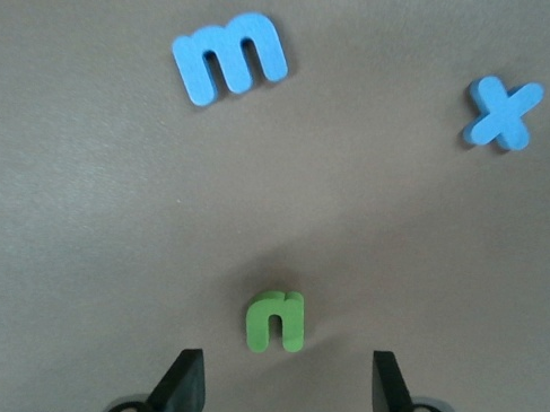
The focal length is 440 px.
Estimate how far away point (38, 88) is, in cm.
15.8
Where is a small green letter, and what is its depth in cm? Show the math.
Position in the image: (286, 306)
Edge pixels: (246, 321), (303, 321)
Size in pixels = 303 - 246 = 57 px
Real size ≈ 2.3 cm
Depth = focal length · real size / size in pixels = 440 · 2.3 / 57 = 17.8 cm
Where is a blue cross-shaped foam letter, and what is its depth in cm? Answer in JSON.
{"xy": [503, 108], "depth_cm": 15.7}
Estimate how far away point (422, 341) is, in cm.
18.9
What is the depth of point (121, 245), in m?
0.174
